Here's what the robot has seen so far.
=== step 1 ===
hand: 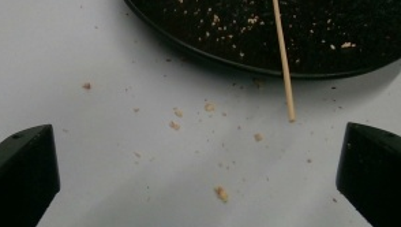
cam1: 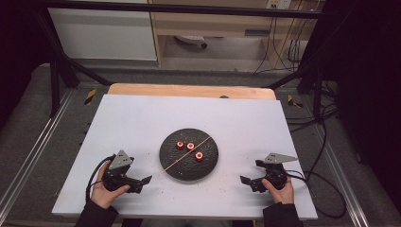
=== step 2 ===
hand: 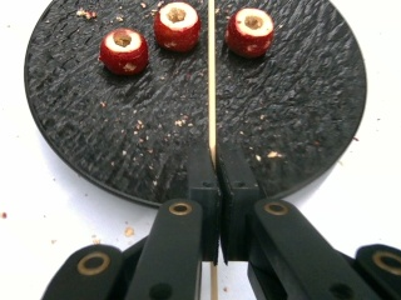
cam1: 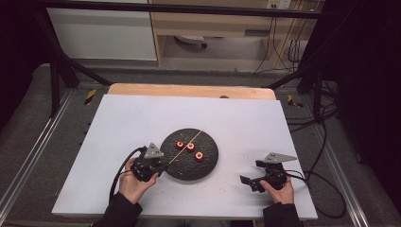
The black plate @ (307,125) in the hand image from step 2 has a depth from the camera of 16.1 centimetres.
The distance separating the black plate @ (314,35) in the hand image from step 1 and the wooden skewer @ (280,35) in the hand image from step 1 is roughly 3.1 centimetres.
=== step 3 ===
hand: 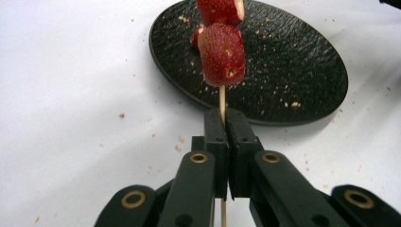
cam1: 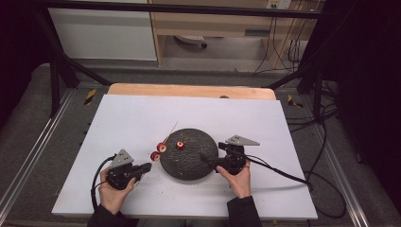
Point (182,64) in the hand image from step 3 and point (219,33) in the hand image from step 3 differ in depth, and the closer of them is point (219,33) in the hand image from step 3.
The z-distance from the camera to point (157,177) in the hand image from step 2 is 13.7 centimetres.
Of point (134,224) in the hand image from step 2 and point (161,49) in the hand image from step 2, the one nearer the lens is point (134,224) in the hand image from step 2.
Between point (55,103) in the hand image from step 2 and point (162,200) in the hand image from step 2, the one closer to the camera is point (162,200) in the hand image from step 2.
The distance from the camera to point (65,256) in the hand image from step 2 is 13.4 centimetres.
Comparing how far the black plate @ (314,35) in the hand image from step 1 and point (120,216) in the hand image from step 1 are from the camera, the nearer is point (120,216) in the hand image from step 1.
